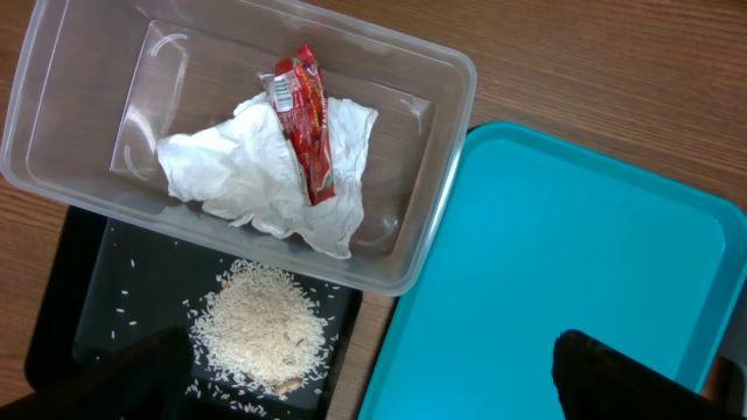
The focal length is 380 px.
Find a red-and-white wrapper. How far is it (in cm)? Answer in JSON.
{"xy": [306, 117], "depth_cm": 34.5}
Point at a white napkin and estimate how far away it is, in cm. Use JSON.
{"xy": [246, 175], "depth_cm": 35.0}
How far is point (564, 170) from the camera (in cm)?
37.0
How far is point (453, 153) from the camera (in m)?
0.275
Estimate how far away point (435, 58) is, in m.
0.271
